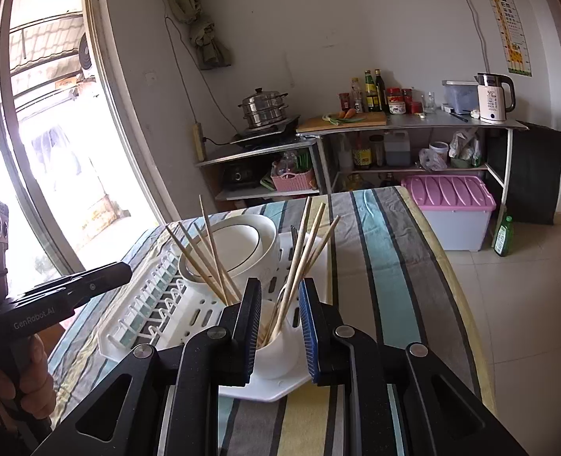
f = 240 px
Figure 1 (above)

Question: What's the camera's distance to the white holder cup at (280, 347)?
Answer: 20.5 cm

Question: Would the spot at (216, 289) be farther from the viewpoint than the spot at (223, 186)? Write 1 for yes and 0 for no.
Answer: 0

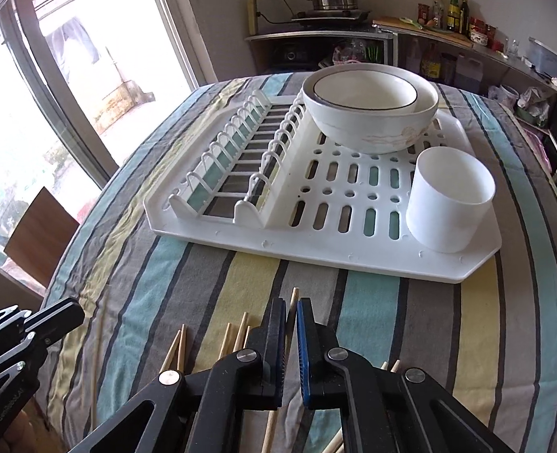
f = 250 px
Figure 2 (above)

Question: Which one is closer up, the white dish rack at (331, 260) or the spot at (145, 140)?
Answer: the white dish rack at (331, 260)

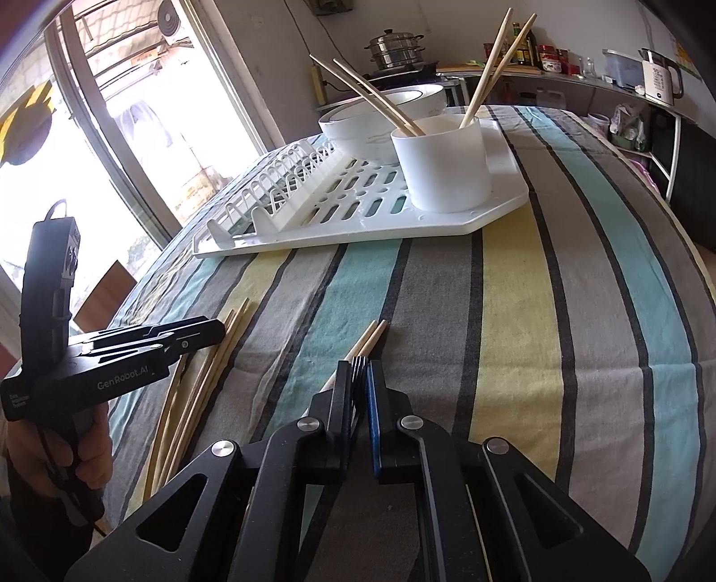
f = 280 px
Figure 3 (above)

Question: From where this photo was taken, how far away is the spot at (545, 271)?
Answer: 13.9 cm

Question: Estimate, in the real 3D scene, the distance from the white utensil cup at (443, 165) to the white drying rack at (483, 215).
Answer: 4.1 cm

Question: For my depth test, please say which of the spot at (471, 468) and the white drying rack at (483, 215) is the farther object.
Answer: the white drying rack at (483, 215)

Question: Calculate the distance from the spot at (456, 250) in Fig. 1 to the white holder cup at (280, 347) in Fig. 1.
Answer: 134.8 cm

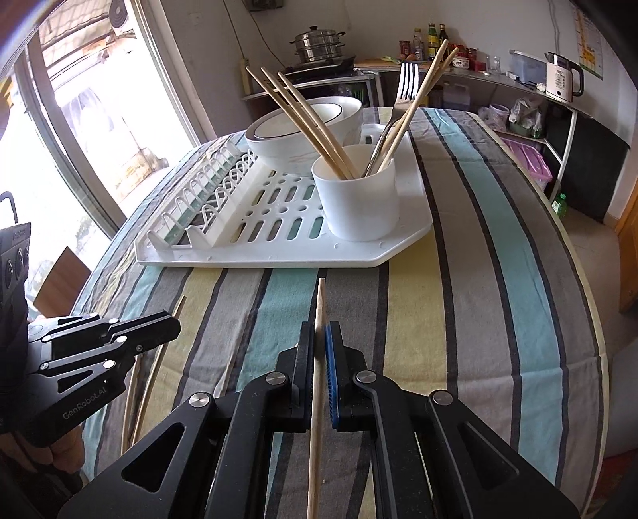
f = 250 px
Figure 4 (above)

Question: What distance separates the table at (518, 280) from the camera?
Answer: 15.6 cm

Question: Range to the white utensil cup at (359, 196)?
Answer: 16.9 cm

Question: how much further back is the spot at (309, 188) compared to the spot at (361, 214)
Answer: 10.4 cm

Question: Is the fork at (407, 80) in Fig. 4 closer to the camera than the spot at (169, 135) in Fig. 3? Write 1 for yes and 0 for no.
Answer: 1

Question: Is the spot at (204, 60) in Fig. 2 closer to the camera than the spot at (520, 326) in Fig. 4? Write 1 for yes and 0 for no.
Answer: 0

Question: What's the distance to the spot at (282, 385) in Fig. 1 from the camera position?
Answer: 20.9 cm

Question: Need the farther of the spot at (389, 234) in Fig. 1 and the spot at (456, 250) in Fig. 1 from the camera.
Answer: the spot at (456, 250) in Fig. 1

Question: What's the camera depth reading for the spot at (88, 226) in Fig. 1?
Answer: 282.1 cm

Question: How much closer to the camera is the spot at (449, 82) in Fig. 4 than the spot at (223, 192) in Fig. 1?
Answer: 61.7 cm

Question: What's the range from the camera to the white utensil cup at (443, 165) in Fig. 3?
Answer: 15.8 cm

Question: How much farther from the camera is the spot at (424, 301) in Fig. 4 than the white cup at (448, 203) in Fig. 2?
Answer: 3.4 cm

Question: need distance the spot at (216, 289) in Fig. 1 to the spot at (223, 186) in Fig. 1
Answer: 137.9 cm

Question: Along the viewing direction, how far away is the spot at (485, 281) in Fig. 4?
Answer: 16.5 cm

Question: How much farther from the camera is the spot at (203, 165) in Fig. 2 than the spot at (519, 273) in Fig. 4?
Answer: 12.7 cm

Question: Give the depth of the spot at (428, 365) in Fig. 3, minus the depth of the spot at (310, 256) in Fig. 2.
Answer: -6.5 cm

